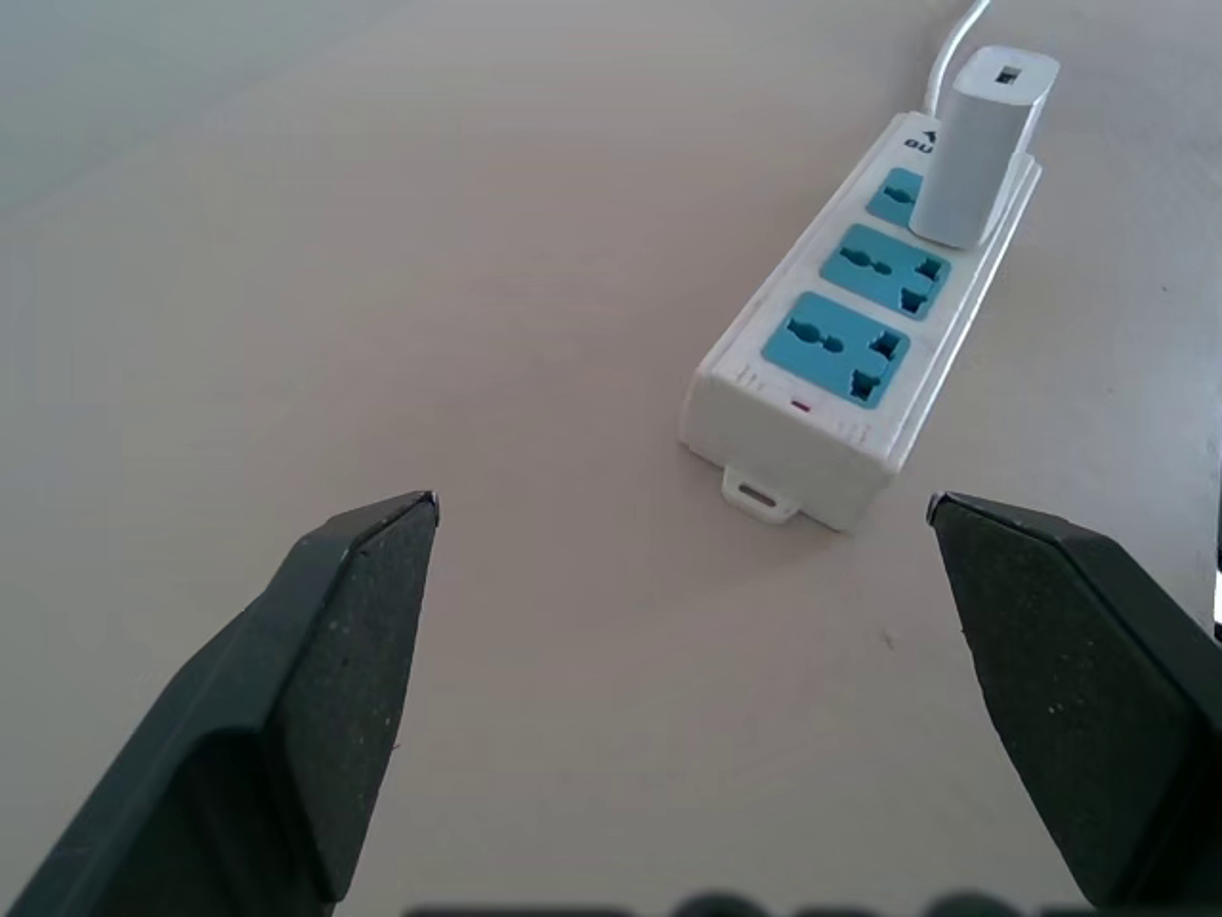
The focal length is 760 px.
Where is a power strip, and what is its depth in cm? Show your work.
Location: (812, 396)
Edge pixels: (770, 276), (950, 364)
Apparent size = √((950 − 770)² + (364 − 276)²) = 200 px
Physical size ≈ 5.8 cm
Distance from the camera = focal length × physical size / apparent size = 760 × 5.8 / 200 = 22.0 cm
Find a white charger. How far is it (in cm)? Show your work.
Location: (999, 94)
Edge pixels: (941, 130), (1021, 161)
Apparent size = √((1021 − 941)² + (161 − 130)²) = 86 px
Physical size ≈ 2.5 cm
Distance from the camera = focal length × physical size / apparent size = 760 × 2.5 / 86 = 22.1 cm
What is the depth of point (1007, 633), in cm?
8.6
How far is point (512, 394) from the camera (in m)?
0.235
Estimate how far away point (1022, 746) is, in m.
0.082
